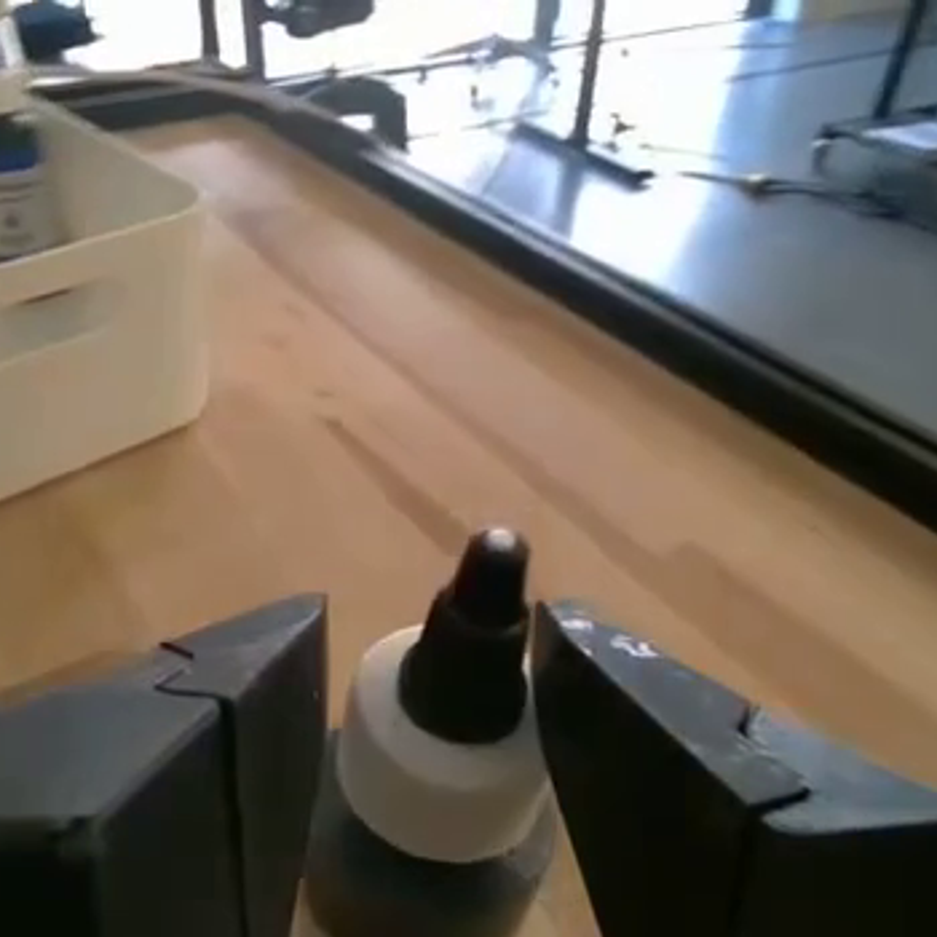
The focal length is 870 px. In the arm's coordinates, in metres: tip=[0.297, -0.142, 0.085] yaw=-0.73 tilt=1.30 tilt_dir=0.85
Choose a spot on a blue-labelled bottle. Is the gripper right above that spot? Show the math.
Blue-labelled bottle: at (1, 161)
Going straight down, the gripper lands at: (442, 631)
Error right in the image: about -0.162 m
Error up in the image: about 0.293 m
Image right, in the arm's axes = (cos(yaw), sin(yaw)) = (cos(-0.73), sin(-0.73)) = (0.745, -0.667)
Image up, in the arm's axes = (-sin(yaw), cos(yaw)) = (0.667, 0.745)
Move = error right * image right + error up * image up = -0.162 * (0.745, -0.667) + 0.293 * (0.667, 0.745) = (0.075, 0.326) m
Target = tip + move = (0.297, -0.142) + (0.075, 0.326) = (0.372, 0.184) m
Length of the move = sqrt(0.075^2 + 0.326^2) = 0.335 m
Lined up (within 0.02 m)? 0.335 >= 0.02, so no
